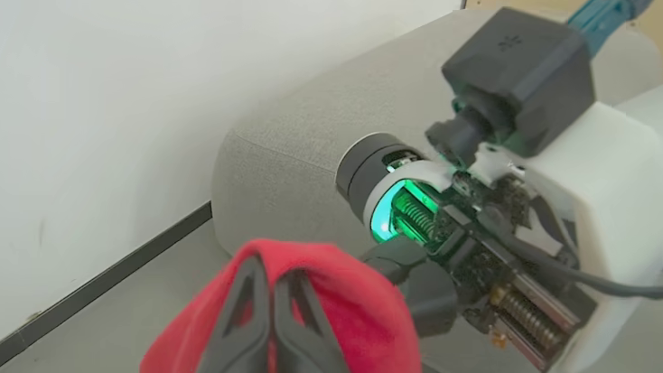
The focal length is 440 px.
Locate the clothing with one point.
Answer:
[369,319]

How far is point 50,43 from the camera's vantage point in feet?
1.900

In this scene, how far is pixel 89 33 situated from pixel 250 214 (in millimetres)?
362

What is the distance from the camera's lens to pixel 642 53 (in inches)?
42.91

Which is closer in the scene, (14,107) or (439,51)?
(14,107)

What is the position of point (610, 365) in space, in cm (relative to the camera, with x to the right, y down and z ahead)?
(46.6, 30.1, 76.8)

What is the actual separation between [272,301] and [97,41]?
0.692 meters

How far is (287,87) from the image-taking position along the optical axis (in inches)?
43.89

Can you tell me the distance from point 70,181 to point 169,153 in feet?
0.674

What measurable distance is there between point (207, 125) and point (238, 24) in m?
0.213

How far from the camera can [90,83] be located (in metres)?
0.652

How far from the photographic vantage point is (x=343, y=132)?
24.50 inches

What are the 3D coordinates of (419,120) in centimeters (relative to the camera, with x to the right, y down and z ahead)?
(11.8, -8.9, 62.9)

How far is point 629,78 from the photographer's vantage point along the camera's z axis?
955 millimetres

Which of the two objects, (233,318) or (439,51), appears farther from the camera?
(439,51)

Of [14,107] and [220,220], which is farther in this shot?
[220,220]

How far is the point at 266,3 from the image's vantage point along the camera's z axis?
94.2 centimetres

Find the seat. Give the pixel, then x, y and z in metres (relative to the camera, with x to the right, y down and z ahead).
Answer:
[315,130], at (-0.024, -0.078, 0.634)

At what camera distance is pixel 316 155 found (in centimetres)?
60.4
